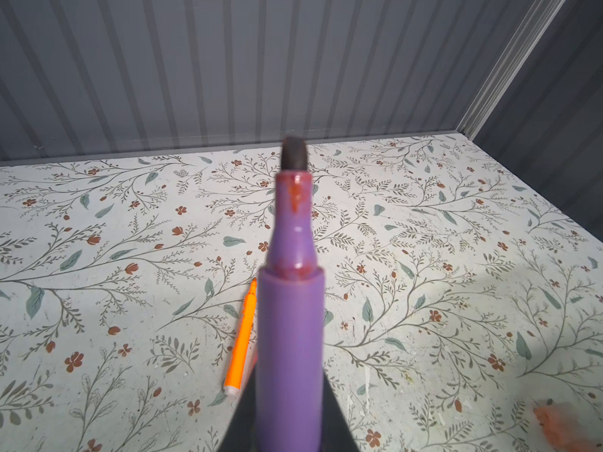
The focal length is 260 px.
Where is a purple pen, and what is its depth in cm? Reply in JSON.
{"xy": [291, 279], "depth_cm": 5.1}
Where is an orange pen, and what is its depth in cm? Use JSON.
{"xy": [233, 378], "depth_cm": 24.9}
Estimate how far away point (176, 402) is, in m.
0.244
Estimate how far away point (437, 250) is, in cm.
40.5
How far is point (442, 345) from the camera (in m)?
0.308
